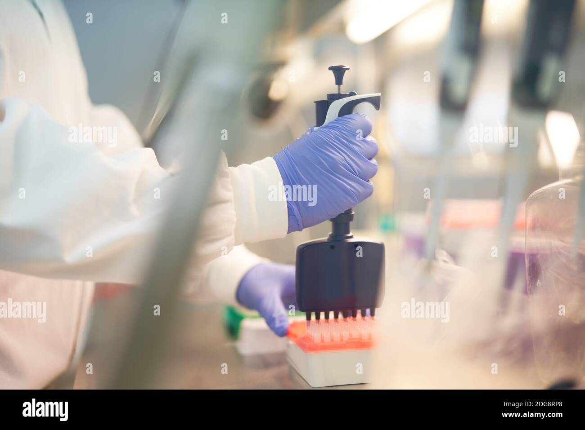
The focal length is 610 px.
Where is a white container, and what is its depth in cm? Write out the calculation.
Pixel: (331, 365)
Edge pixels: (288, 361), (371, 370)
Size in pixels = sqrt((371 - 288)^2 + (370 - 361)^2) = 83 px
Physical size ≈ 8.0 cm
Distance = focal length * physical size / size in pixels = 610 * 8.0 / 83 = 58.8 cm
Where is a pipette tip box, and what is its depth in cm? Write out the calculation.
Pixel: (332, 350)
Edge pixels: (286, 350), (371, 350)
Size in pixels = 371 - 286 = 85 px
Physical size ≈ 8.1 cm
Distance = focal length * physical size / size in pixels = 610 * 8.1 / 85 = 58.1 cm
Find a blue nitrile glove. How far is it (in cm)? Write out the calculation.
Pixel: (327, 170)
Edge pixels: (289, 232), (367, 118)
Size in pixels = sqrt((367 - 289)^2 + (232 - 118)^2) = 138 px
Physical size ≈ 13.2 cm
Distance = focal length * physical size / size in pixels = 610 * 13.2 / 138 = 58.3 cm
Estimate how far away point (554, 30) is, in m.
0.831
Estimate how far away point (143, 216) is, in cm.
50.5
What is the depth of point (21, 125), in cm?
52.3
